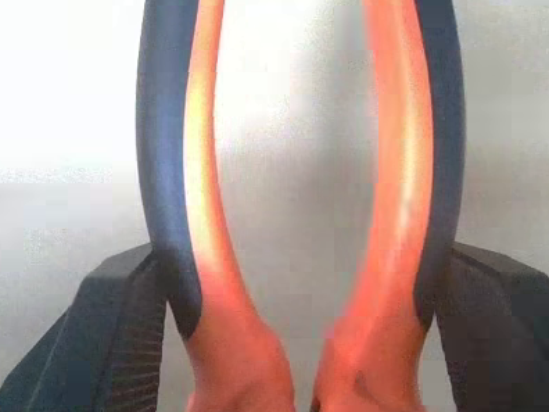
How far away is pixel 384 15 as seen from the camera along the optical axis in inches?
3.28

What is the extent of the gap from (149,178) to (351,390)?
0.148 ft

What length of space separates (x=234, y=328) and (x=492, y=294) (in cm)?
3.7

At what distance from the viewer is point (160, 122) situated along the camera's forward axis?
8.0 cm

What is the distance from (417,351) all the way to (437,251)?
0.055ft

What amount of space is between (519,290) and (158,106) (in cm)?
5.7

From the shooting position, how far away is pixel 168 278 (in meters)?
0.083

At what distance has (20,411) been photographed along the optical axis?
62 millimetres

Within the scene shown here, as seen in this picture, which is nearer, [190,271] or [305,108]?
[190,271]

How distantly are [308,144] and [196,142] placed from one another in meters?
0.085

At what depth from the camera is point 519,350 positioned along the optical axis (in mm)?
72

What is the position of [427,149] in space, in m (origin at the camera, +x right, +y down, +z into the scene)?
(0.022, -0.008, 0.081)

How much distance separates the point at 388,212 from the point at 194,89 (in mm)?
34

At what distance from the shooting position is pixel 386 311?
0.084 meters

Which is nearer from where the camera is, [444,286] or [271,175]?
[444,286]

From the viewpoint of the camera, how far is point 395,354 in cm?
8.6

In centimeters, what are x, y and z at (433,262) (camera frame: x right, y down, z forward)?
(2.4, 0.8, 8.4)

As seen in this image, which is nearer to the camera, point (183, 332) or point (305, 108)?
point (183, 332)

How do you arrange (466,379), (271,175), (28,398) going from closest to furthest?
(28,398) → (466,379) → (271,175)

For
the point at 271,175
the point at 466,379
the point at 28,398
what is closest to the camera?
the point at 28,398

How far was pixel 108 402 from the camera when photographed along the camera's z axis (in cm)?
6.2

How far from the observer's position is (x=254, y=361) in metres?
0.085

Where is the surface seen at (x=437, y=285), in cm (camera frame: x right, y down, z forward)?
(2.5, 1.2, 8.6)
